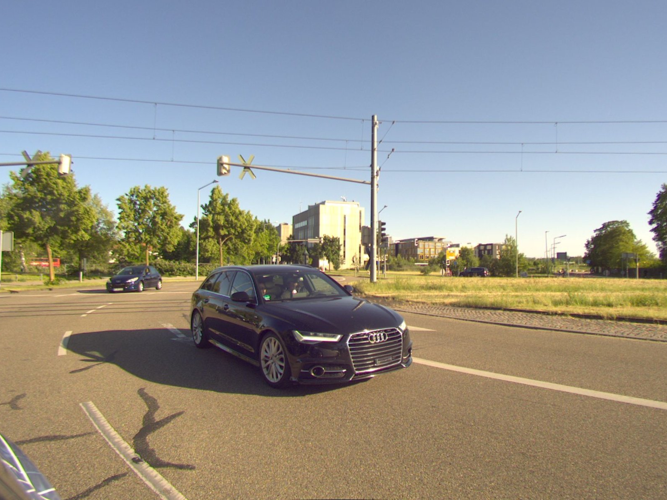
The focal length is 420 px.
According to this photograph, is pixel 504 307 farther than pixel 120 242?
No

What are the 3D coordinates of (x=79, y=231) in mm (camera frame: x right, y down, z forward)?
(-18875, -1343, 31394)

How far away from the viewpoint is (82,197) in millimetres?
29726

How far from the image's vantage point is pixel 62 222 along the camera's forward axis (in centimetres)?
2997

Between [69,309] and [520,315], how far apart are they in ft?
47.7

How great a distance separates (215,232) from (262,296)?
149ft

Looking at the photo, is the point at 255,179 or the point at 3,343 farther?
the point at 255,179

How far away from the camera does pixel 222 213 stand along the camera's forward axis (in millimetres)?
47414

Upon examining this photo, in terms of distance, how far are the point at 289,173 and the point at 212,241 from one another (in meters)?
30.5

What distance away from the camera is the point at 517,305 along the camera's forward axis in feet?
38.4

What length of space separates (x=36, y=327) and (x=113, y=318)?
1.77 m

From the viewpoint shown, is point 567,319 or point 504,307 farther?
point 504,307

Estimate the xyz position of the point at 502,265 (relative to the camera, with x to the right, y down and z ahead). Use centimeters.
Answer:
(3039, 261, 7424)

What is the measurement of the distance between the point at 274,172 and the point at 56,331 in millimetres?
12481

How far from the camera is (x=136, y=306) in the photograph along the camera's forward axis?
1526 centimetres

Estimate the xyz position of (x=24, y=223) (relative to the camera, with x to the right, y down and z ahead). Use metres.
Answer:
(-20.53, -1.68, 28.12)

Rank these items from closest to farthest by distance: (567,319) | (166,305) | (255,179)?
(567,319), (166,305), (255,179)

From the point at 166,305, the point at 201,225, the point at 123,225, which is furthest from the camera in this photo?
the point at 201,225

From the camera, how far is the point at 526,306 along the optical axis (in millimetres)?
11599

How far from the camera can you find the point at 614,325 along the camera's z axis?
8.68 meters

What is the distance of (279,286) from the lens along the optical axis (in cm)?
711

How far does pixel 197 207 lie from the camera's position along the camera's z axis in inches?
1746

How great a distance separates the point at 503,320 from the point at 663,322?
322 cm
